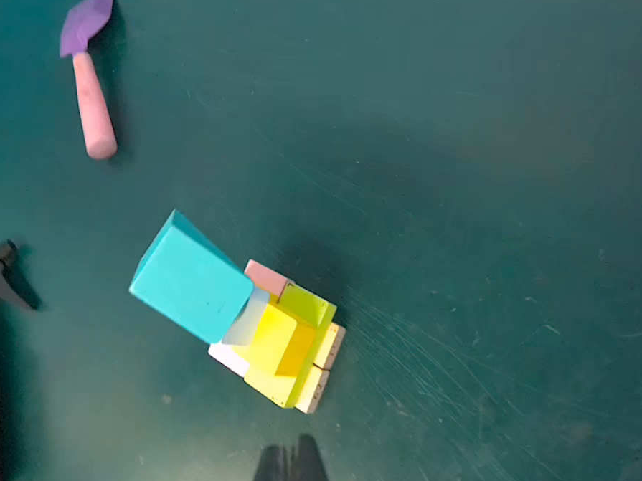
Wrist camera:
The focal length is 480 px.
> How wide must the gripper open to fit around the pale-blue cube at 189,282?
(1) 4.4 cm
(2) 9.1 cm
1
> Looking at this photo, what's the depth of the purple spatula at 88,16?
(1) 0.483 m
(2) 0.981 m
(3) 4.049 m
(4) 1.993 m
1
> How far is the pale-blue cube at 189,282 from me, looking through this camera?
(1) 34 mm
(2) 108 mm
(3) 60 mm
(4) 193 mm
4
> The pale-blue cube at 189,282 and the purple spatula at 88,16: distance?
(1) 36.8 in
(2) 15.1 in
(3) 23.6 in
2
